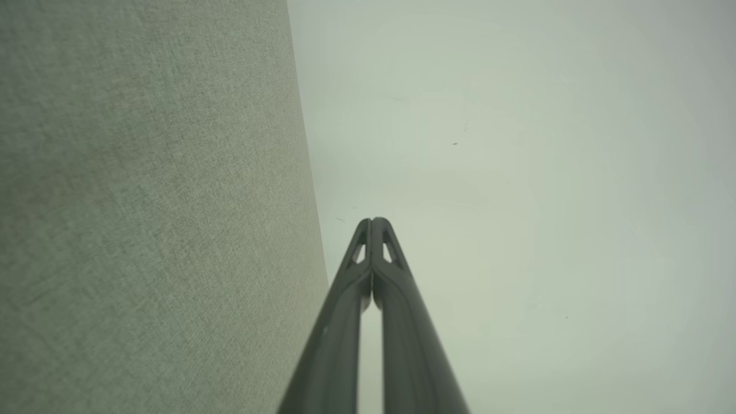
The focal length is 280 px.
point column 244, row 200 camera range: 0.26 m
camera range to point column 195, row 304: 0.19 m
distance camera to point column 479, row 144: 0.49 m
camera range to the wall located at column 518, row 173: 0.50 m
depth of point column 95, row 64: 0.13 m
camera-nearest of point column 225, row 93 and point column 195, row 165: point column 195, row 165
